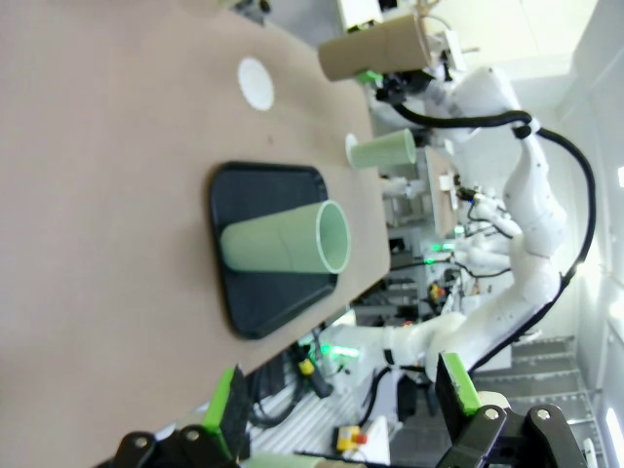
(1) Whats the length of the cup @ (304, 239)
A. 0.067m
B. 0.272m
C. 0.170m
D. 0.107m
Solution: C
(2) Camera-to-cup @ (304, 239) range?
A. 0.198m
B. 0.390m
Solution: B
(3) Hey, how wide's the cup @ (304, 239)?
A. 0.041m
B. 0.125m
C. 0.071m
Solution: C
